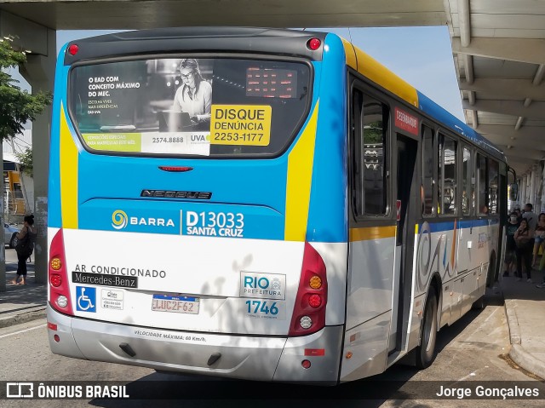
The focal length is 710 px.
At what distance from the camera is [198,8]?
16203 mm

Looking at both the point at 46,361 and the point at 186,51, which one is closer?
the point at 186,51

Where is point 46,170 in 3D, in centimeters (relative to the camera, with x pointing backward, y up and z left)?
(-1742, 81, 554)

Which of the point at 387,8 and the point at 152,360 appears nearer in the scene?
the point at 152,360

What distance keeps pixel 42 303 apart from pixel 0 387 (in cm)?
670

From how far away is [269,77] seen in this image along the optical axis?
5.71m

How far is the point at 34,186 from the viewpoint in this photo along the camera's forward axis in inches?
686

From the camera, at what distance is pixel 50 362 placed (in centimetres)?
848

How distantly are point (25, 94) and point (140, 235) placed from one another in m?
8.15

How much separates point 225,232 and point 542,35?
14.5 meters

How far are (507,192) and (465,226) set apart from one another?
6762 mm

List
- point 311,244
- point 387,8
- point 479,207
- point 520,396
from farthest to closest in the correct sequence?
1. point 387,8
2. point 479,207
3. point 520,396
4. point 311,244

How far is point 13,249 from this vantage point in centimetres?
3441

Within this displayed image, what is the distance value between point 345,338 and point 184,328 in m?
1.29

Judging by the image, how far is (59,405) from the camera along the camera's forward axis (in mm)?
6547

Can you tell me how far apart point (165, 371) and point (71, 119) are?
2359 mm

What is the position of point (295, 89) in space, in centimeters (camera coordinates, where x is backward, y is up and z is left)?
(-564, 90, -19)

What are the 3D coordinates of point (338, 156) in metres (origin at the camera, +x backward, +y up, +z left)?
(-5.53, 0.37, -0.51)

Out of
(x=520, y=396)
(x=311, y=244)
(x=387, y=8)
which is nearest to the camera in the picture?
(x=311, y=244)

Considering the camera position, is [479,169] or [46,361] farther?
[479,169]

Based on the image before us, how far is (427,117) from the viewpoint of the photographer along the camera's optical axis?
8.15 metres

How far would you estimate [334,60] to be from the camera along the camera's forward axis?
5605 mm

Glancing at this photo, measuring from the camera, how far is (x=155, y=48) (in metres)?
6.02
